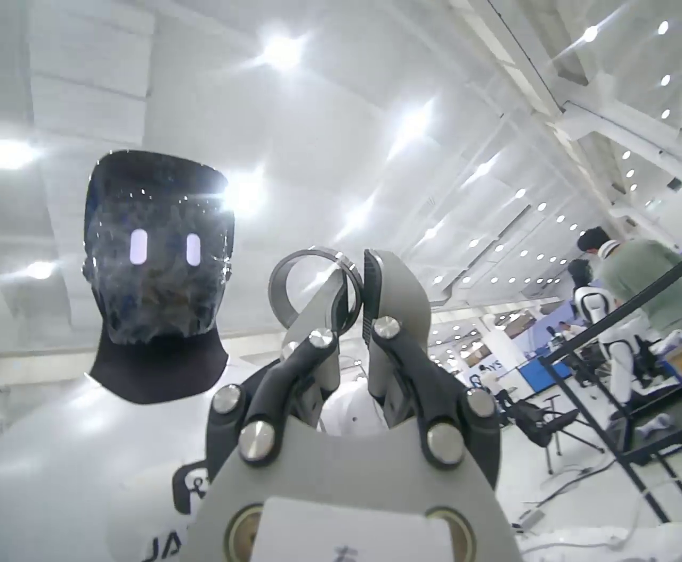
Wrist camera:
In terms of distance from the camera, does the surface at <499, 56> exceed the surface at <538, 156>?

no

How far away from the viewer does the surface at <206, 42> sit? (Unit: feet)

8.5

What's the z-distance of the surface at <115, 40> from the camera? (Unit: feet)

7.4

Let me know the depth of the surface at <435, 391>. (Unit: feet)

0.2

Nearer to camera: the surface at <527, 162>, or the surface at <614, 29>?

surface at <614, 29>

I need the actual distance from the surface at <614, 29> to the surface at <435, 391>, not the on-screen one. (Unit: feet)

16.4

